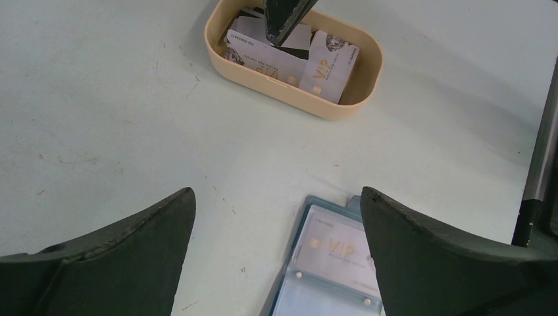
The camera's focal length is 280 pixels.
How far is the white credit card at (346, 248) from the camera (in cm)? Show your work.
True size ≈ 6.1 cm
Edges: (334, 282), (356, 221)
Size in the image = sqrt((356 - 334)^2 + (282 - 221)^2) = 65 px
Distance = focal length * true size / size in the image = 280 * 6.1 / 65 = 26.3 cm
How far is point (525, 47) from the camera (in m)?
0.380
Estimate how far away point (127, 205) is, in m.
0.280
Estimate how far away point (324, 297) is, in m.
0.264
